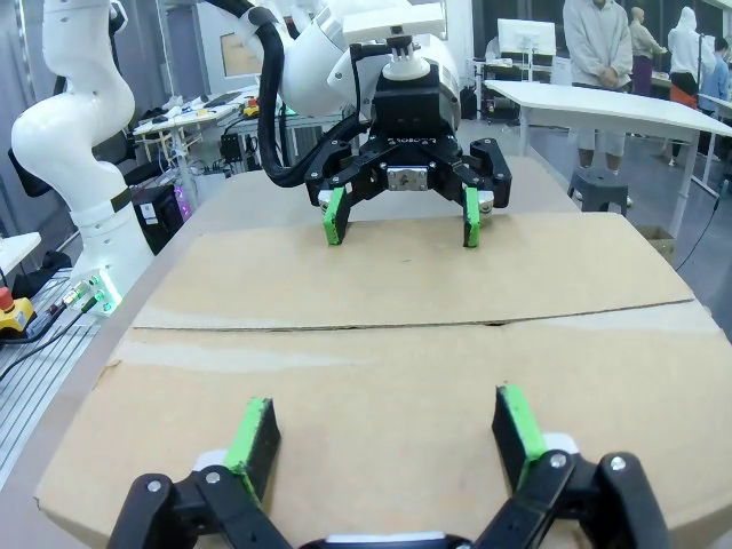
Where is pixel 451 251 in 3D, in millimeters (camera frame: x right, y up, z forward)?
(56, 23, 272)

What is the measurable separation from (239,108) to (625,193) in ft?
6.738

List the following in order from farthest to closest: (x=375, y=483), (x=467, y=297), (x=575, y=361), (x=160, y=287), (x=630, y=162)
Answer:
(x=630, y=162), (x=160, y=287), (x=467, y=297), (x=575, y=361), (x=375, y=483)

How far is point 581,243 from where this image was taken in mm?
265

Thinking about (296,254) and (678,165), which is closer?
(296,254)

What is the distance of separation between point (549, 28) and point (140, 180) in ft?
14.103

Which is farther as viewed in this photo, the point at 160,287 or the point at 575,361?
the point at 160,287

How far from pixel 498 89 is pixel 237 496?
5.268 ft

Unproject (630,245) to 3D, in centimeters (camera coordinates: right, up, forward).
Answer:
(19.4, 3.0, 26.2)

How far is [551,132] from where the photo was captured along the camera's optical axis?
3.878 m

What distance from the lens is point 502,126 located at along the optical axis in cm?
405.3

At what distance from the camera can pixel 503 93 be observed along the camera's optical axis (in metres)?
1.331

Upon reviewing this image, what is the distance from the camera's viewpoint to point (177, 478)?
0.133 metres

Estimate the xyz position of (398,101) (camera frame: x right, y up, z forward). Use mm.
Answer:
(24, 139, 292)

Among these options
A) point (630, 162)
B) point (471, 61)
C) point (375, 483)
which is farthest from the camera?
point (471, 61)

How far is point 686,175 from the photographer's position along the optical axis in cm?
132.1

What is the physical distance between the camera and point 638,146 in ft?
11.839

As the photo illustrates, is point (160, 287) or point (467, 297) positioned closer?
point (467, 297)

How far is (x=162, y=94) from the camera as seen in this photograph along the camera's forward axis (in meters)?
4.351

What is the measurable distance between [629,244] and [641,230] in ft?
5.804

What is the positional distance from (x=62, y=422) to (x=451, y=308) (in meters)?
0.346

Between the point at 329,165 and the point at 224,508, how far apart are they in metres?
0.273

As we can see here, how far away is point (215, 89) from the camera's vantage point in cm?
503.5
